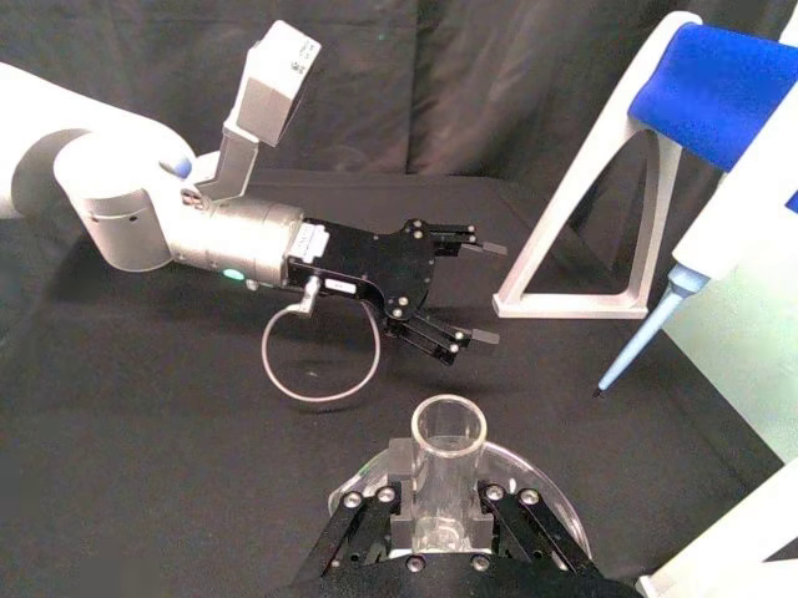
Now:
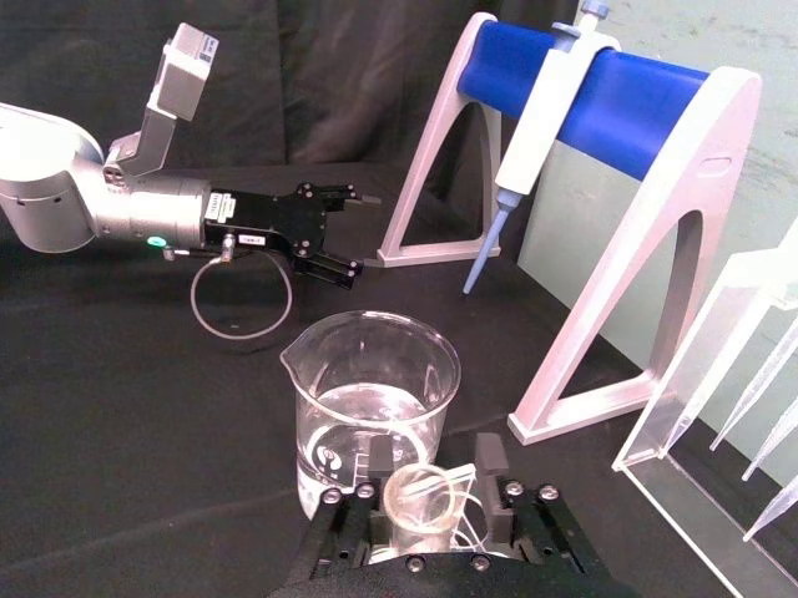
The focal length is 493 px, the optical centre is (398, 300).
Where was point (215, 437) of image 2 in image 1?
[259, 526]
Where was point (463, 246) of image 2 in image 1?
[600, 301]
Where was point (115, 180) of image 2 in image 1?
[193, 203]
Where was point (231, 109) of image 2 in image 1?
[356, 110]
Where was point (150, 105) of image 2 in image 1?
[228, 124]
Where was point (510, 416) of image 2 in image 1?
[642, 578]
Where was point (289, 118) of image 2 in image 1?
[416, 123]
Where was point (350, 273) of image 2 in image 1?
[453, 347]
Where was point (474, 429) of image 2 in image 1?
hidden
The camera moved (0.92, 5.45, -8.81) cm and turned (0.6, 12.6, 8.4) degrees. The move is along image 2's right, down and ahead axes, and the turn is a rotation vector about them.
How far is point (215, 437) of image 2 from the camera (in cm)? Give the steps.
Match in image 1: (259, 526)
Lens distortion: small
With the camera's turn undone = (259, 526) rotated by (-0.6, -12.6, -8.4) degrees = (171, 580)
Parallax in y = 580 − 437 = 143 px
Pixels from centre = 580 − 300 = 280 px
Depth = (focal length × move down − pixels from centre × move ahead) / parallax = (493 × 5.45 − 280 × (-8.81)) / 143 = (2686.85 − (-2466.8)) / 143 = 5153.65 / 143 = 36.0 cm
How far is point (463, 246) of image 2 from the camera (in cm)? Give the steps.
Match in image 1: (600, 301)
Lens distortion: small
With the camera's turn undone = (600, 301) rotated by (-0.6, -12.6, -8.4) degrees = (481, 286)
Parallax in y = 286 − 246 = 40 px
Pixels from centre = 286 − 300 = -14 px
Depth = (focal length × move down − pixels from centre × move ahead) / parallax = (493 × 5.45 − (-14) × (-8.81)) / 40 = (2686.85 − 123.34) / 40 = 2563.51 / 40 = 64.1 cm
